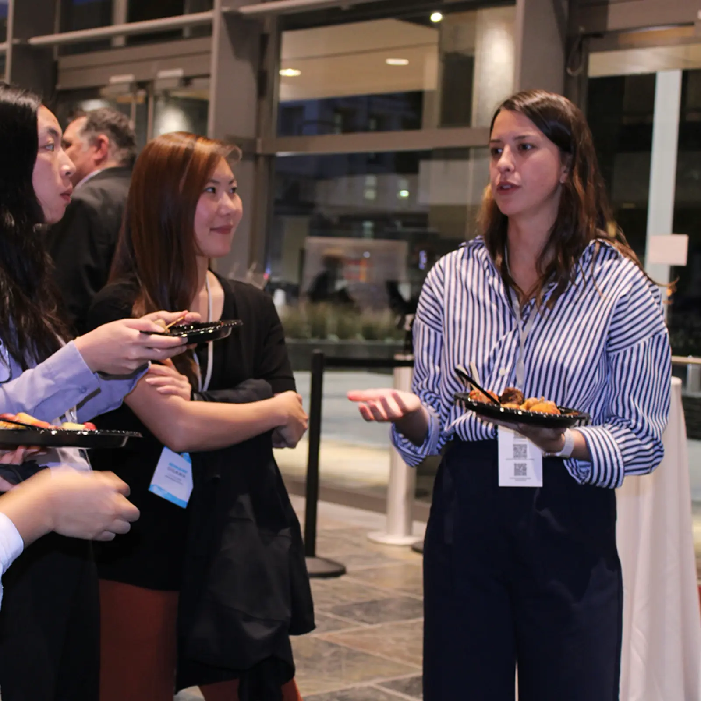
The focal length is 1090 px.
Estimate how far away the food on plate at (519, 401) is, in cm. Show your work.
Edges: (468, 393), (559, 410)
Real span: about 18.7 cm
Span in the image = sqrt((559 - 468)^2 + (410 - 393)^2) = 93 px
Depth = focal length * real span / span in the image = 1090 * 18.7 / 93 = 219.2 cm
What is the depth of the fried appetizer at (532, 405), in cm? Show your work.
Edges: (520, 408), (545, 401)
Real span: about 5.2 cm
Span in the image = sqrt((545 - 520)^2 + (408 - 401)^2) = 26 px
Depth = focal length * real span / span in the image = 1090 * 5.2 / 26 = 218.0 cm
